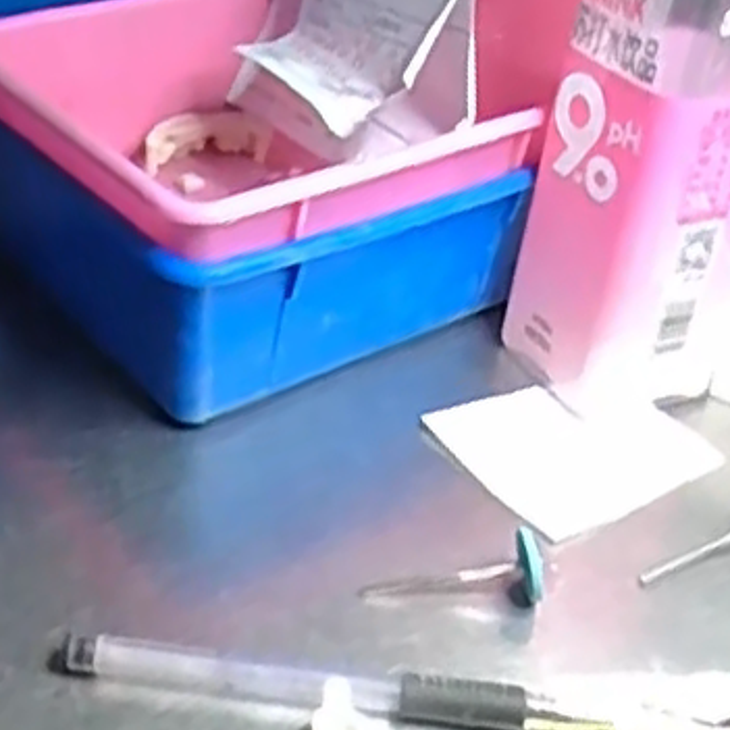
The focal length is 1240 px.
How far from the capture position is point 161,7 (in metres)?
0.46

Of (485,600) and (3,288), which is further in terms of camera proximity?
(3,288)

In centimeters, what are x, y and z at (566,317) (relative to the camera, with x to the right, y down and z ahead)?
(6.6, -1.6, 41.3)

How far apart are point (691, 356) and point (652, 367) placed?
0.055 feet

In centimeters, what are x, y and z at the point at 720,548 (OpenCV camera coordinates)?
(10.2, 5.2, 37.1)

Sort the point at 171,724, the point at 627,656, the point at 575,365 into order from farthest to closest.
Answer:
the point at 575,365, the point at 627,656, the point at 171,724

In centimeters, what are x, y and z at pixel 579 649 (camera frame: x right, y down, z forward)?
(5.5, 7.3, 33.4)

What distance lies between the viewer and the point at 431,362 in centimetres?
43.3

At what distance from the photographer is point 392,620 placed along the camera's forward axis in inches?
13.22

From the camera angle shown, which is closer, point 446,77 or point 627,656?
point 627,656

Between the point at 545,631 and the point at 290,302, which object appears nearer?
the point at 545,631

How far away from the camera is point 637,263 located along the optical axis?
0.39 m

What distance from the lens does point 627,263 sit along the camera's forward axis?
0.39 meters

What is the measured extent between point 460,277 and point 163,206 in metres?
0.14

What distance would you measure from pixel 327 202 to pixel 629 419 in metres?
0.13

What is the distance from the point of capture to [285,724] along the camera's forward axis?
0.998 feet

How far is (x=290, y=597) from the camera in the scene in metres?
0.34

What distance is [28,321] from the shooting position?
429 millimetres

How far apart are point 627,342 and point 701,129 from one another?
0.07 metres

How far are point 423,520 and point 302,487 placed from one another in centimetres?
3.7

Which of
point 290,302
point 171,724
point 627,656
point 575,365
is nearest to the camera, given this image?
point 171,724

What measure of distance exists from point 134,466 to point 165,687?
8.4 cm

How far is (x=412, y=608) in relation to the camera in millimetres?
339
